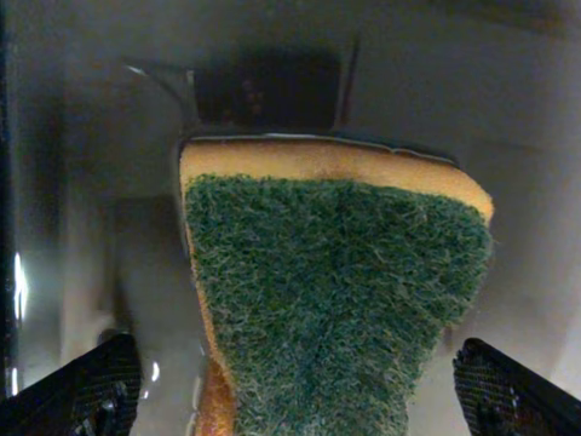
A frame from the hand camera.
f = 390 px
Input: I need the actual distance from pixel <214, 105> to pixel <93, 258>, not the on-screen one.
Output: Roughly 4.4 centimetres.
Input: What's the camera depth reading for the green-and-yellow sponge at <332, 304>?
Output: Somewhere near 8.0 centimetres.
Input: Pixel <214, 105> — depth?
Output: 8.2 centimetres from the camera.
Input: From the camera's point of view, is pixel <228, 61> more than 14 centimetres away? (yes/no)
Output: no
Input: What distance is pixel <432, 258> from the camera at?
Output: Approximately 7.6 centimetres.
